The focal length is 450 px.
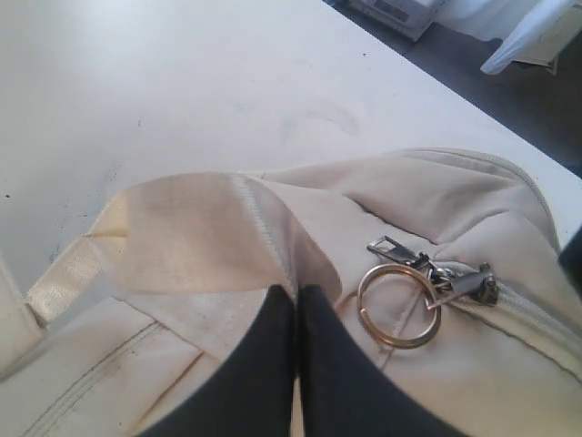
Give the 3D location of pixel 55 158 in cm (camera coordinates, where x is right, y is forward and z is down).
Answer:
(-18.4, 35.3, -3.1)

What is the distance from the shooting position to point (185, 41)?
460mm

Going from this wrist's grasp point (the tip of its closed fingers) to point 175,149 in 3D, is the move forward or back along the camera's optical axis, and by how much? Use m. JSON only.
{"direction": "forward", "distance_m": 0.274}

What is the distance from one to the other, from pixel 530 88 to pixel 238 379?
2337 mm

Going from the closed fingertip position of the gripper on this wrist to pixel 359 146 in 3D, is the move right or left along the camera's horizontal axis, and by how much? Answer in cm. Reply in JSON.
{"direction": "right", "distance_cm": 6.9}

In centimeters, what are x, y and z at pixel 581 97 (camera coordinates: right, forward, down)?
(140.5, 217.8, -48.2)

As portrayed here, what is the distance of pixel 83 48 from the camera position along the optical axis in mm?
410

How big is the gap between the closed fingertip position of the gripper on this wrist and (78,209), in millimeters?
274

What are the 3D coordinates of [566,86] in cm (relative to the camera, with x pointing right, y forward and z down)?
(134.1, 219.6, -53.9)

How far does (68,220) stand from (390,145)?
0.311 metres

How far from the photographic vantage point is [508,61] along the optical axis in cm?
190.7

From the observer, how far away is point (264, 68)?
0.475 metres

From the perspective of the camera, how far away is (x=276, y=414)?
0.064m

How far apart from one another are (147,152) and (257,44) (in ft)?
0.622

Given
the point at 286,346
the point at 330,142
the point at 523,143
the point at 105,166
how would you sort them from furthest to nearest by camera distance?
the point at 523,143 > the point at 330,142 > the point at 105,166 > the point at 286,346

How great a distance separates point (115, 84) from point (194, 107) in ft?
0.234

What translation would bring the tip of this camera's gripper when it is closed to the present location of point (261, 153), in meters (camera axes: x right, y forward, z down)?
(-0.028, 0.300, -0.074)

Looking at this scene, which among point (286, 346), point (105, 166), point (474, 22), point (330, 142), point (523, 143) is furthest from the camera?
point (474, 22)

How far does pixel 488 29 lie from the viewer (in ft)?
5.938

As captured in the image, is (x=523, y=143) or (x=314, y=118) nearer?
(x=314, y=118)

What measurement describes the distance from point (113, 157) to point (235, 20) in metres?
0.226

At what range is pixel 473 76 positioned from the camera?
1.926 metres

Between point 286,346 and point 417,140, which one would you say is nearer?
point 286,346

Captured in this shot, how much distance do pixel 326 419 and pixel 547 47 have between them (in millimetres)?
2537

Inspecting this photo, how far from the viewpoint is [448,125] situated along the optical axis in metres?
0.519

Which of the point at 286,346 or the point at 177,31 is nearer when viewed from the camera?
the point at 286,346

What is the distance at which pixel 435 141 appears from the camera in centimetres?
49.6
